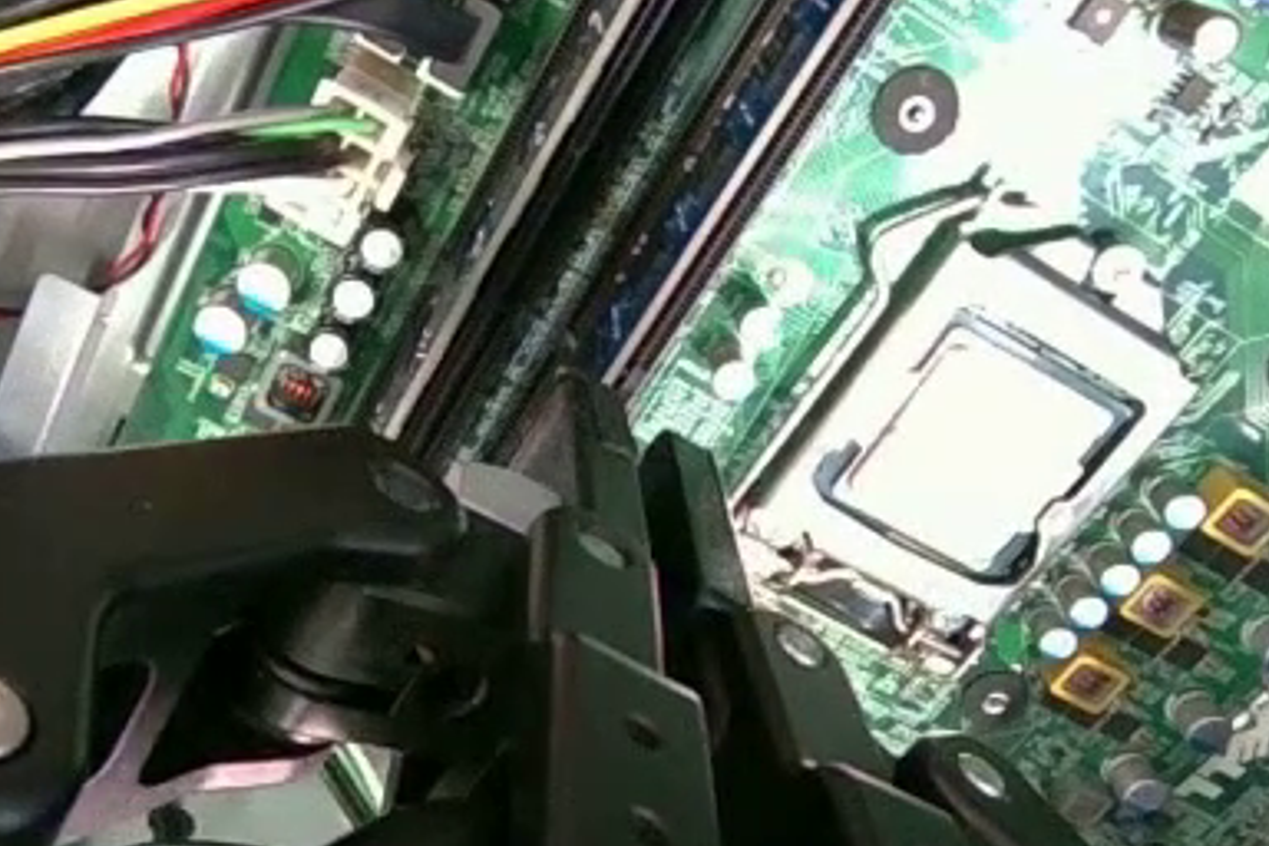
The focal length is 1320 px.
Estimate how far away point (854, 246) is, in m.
0.191
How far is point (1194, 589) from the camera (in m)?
0.213
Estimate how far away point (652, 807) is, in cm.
8.8
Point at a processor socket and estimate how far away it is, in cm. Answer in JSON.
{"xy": [973, 424], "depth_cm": 20.0}
